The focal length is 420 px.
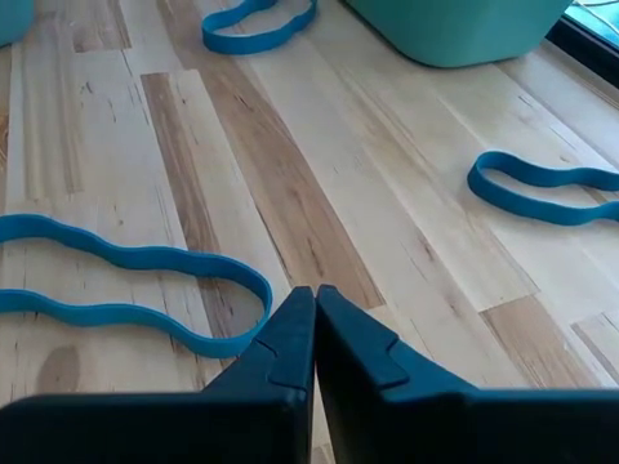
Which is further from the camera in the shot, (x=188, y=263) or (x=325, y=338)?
(x=188, y=263)

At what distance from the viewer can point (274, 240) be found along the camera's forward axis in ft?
0.750

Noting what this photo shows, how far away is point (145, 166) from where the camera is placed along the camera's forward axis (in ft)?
0.811

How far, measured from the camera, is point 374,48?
38.1cm

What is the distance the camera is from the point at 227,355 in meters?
0.181

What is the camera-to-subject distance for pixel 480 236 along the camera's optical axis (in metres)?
0.255

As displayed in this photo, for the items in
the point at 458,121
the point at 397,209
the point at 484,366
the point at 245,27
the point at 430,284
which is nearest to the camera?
the point at 484,366

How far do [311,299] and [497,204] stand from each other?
0.216 meters

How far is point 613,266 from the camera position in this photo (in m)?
0.257

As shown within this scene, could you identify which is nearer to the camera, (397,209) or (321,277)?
(321,277)

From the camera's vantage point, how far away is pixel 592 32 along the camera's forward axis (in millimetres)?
420

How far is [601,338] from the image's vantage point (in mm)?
223

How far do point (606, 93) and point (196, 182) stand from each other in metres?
0.373

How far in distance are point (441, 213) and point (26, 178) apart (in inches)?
9.68

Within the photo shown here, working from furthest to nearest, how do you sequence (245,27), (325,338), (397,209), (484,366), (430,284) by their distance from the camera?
(245,27) → (397,209) → (430,284) → (484,366) → (325,338)

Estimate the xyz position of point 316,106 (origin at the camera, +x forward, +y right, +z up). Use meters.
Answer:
(0.313, 0.005, 0.094)

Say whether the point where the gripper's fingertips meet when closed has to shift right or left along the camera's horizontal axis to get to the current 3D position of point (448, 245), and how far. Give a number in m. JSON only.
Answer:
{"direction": "right", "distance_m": 0.077}

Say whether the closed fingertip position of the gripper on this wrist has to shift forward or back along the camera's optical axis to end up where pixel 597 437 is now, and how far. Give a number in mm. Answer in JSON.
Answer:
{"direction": "back", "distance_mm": 73}

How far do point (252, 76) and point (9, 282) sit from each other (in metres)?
0.224

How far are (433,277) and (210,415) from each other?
21.1 cm

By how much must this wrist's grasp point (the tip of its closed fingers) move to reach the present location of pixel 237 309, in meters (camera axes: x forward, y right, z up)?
(0.089, -0.037, -0.019)

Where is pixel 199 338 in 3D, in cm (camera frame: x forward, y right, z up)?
(17.8, -4.8, -4.6)

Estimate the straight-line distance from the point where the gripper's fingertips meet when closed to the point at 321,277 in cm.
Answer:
10.9

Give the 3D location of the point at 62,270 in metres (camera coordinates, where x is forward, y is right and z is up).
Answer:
(0.195, -0.121, -0.019)

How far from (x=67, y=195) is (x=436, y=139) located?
0.246 metres

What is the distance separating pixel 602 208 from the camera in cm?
27.5

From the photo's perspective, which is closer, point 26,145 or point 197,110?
point 26,145
